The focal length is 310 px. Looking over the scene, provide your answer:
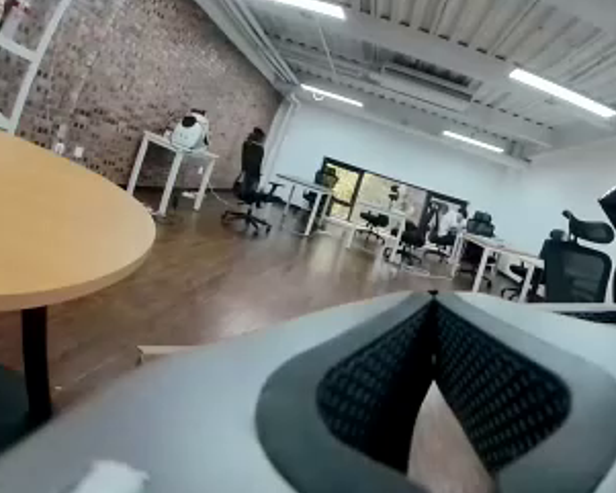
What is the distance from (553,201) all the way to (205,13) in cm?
585.1

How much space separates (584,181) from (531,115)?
150.9 centimetres

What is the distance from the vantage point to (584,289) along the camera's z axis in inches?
52.15

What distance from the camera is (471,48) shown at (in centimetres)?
266.6

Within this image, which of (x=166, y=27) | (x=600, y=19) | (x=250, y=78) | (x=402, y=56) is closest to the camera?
(x=600, y=19)

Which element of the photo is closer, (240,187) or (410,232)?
(240,187)

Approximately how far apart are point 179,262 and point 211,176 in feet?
10.68

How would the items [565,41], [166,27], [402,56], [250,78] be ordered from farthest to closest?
[250,78]
[402,56]
[166,27]
[565,41]

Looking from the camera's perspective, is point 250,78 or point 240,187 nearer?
point 240,187

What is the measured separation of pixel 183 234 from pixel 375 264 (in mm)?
2498

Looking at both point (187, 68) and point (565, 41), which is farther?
point (187, 68)

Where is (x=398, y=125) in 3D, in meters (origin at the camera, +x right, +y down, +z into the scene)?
(1.519, -2.106, 5.067)

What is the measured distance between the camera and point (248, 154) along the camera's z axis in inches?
153.71

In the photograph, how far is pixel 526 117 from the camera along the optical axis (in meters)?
3.98

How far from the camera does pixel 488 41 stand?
7.915ft

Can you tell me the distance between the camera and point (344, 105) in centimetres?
538.0

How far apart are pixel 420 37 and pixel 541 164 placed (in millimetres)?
3487

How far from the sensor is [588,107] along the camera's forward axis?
1.85 metres

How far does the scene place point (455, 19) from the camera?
2300 millimetres

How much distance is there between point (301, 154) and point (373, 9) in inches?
128.76

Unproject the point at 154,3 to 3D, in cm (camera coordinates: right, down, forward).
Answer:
(-181.6, -228.3, 266.0)

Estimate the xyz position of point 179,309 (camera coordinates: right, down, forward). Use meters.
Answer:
(-0.746, 0.381, 1.944)

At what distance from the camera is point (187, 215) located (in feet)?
12.72
